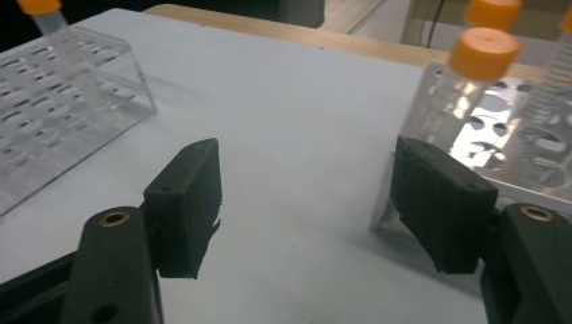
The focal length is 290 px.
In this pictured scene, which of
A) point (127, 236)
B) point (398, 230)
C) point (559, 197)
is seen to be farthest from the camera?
point (398, 230)

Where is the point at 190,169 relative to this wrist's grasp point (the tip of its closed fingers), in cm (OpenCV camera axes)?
(-3.5, -0.4, -3.2)

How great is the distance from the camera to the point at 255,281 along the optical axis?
17.4 cm

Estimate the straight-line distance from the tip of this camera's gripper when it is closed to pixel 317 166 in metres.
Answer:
0.127

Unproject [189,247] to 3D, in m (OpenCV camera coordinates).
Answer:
(-0.024, 0.021, 0.073)

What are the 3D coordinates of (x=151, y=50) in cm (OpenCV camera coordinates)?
(-18.2, -15.1, 39.6)

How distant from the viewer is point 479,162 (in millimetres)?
136

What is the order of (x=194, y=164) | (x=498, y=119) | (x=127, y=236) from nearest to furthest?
(x=127, y=236), (x=194, y=164), (x=498, y=119)

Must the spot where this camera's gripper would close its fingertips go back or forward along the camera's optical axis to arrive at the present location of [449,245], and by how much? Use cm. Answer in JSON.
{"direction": "back", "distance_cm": 3.7}

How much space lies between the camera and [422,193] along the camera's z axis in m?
0.085

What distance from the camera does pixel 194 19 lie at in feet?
1.717

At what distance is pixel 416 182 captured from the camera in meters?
0.088

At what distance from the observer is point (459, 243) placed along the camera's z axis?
7.4cm

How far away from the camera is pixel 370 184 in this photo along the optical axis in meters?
0.224

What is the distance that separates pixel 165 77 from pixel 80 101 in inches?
4.91

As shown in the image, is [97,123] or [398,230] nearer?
[398,230]

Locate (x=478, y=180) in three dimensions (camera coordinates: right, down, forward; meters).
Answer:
(0.048, 0.005, 0.073)

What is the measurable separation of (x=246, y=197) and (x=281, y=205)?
0.090 feet

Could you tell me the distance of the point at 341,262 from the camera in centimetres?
18.1

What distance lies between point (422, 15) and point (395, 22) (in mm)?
971

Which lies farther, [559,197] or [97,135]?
[97,135]

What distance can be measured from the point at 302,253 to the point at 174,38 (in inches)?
14.74

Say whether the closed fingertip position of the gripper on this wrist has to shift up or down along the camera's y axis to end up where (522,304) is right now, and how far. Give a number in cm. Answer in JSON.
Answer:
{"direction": "down", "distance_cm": 2.0}

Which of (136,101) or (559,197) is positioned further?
(136,101)

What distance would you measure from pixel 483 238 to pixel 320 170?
0.165m

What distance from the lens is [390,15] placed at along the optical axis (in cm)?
226.2

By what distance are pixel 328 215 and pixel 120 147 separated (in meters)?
0.193
